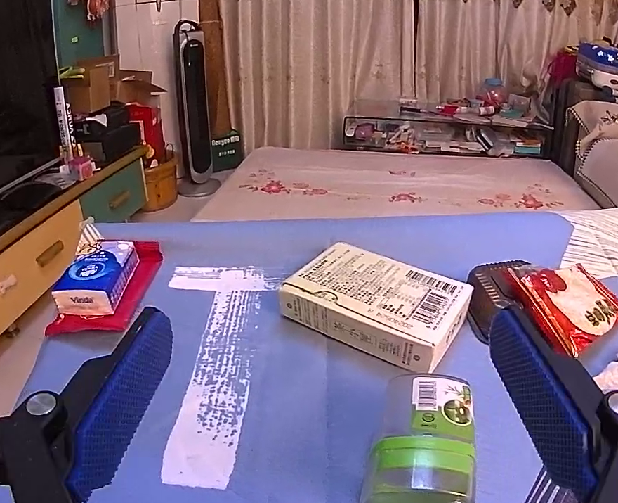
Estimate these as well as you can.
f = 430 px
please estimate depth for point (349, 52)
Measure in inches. 101.4 in, roughly.
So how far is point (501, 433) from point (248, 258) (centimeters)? About 25.4 cm.
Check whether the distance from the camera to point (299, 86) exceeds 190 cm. Yep
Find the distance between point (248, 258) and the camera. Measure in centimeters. 38.5 cm from the camera.
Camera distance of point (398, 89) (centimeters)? 267.1 cm, roughly.
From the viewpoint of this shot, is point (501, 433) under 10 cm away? Nope
